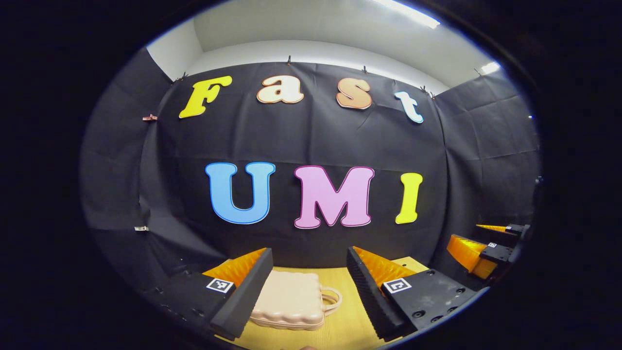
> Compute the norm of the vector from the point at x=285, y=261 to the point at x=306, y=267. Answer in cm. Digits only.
11.7
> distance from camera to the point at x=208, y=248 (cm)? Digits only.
63.9
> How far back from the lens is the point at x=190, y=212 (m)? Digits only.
0.607
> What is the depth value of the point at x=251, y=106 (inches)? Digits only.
26.2
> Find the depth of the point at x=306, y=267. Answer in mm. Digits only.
684
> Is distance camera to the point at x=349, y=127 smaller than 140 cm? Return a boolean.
True
